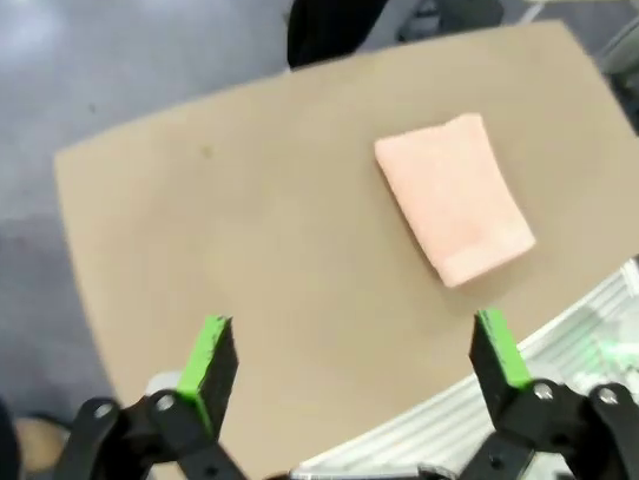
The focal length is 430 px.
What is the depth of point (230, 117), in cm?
67.4
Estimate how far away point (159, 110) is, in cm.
156.9
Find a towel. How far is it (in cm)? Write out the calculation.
Location: (469, 227)
Edge pixels: (424, 129), (487, 270)
Apparent size = √((487 − 424)² + (270 − 129)²) = 154 px
Physical size ≈ 24.6 cm
Depth = focal length × physical size / apparent size = 430 × 24.6 / 154 = 68.7 cm
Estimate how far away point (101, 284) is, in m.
0.54
